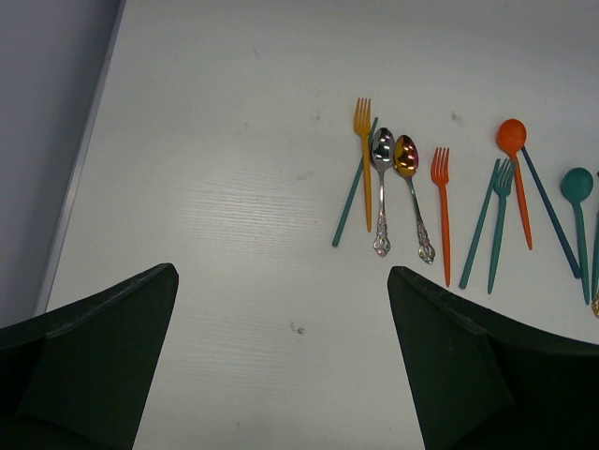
Should the hand be moved left or right to match up with the orange fork at (363, 150)? -> Right
Closer to the jaws, the teal fork at (501, 216) or is it the silver spoon at (382, 155)? -> The silver spoon
Distance from the jaw tips to the gold spoon at (406, 159) along the approach axis (m)? -> 0.279 m
Along the approach vector, what's the offset from the TCP to the orange fork at (363, 150) (m)? -> 0.299 m
Would you say the gold spoon at (406, 159) is left or right of the gripper? -> Right
